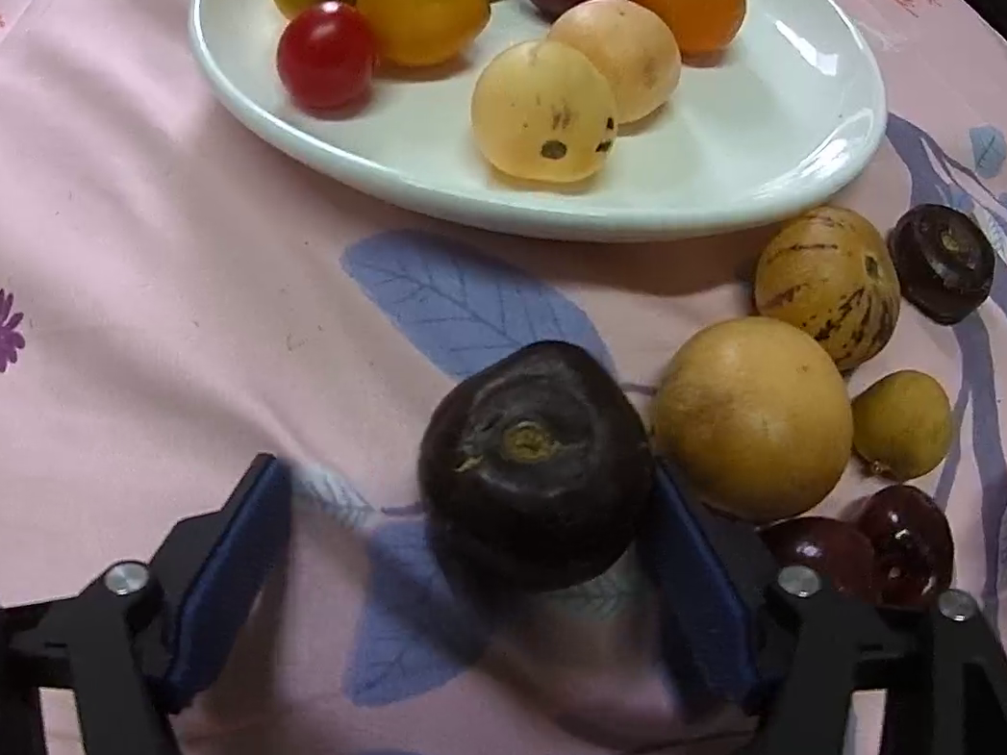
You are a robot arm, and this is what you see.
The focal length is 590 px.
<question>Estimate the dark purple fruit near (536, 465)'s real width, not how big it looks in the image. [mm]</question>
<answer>about 44 mm</answer>
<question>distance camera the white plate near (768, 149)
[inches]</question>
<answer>about 6.8 in</answer>
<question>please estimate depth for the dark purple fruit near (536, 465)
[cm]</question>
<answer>about 10.2 cm</answer>
